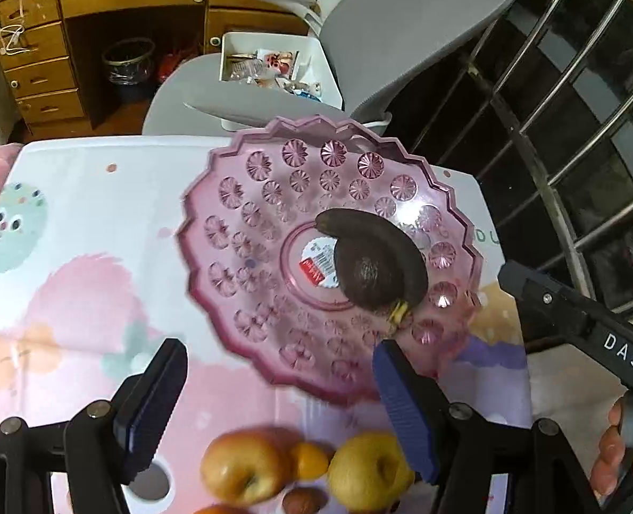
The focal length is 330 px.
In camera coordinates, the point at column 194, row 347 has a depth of 26 cm.
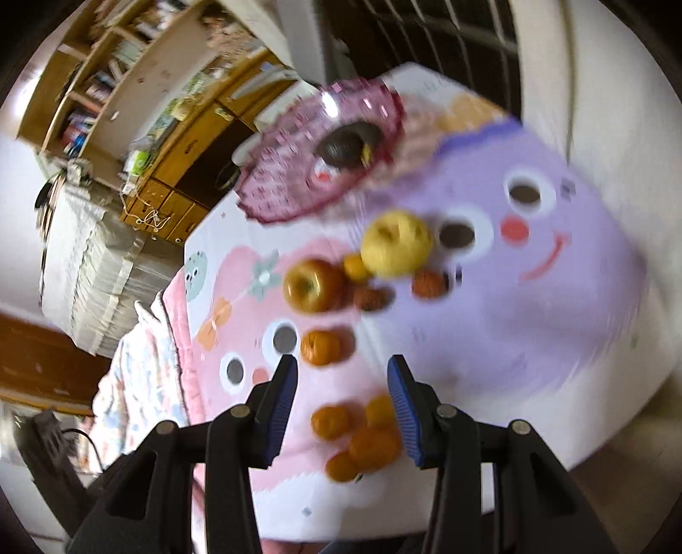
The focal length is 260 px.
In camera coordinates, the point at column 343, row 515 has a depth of 23 cm.
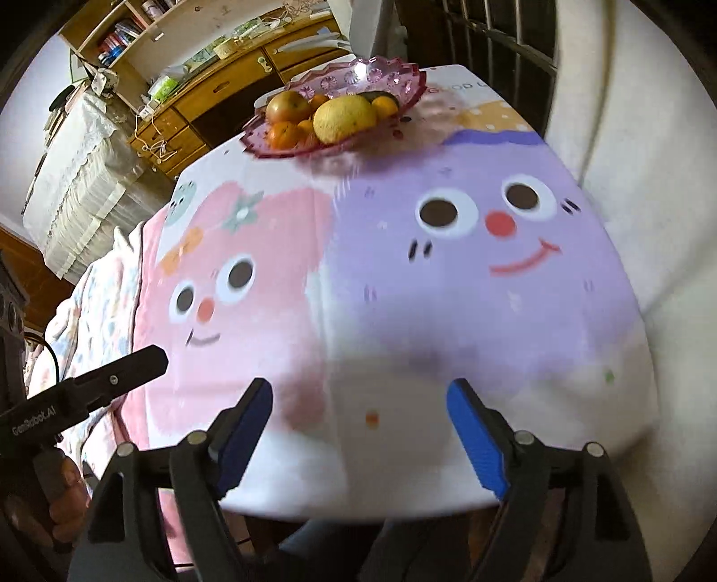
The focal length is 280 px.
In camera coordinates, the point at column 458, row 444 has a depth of 20 cm.
